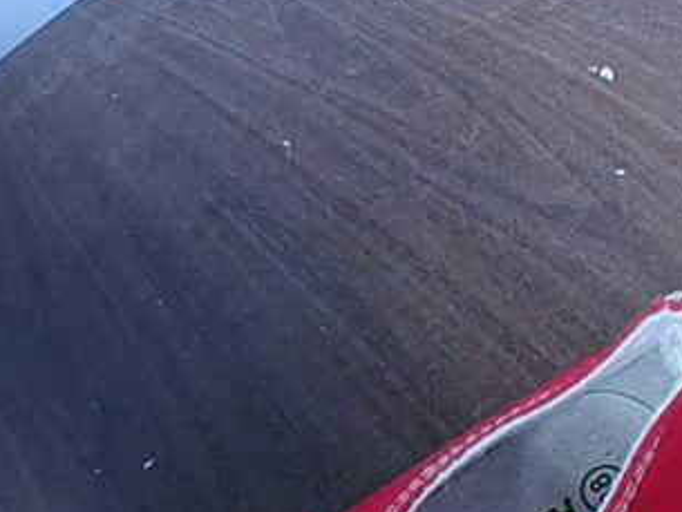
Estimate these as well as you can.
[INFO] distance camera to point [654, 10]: 31 cm
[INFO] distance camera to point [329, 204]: 30 cm
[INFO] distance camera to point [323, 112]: 34 cm
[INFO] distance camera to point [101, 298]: 31 cm
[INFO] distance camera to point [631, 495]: 14 cm
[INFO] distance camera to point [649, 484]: 14 cm
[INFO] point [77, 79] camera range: 43 cm
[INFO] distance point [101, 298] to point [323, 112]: 13 cm
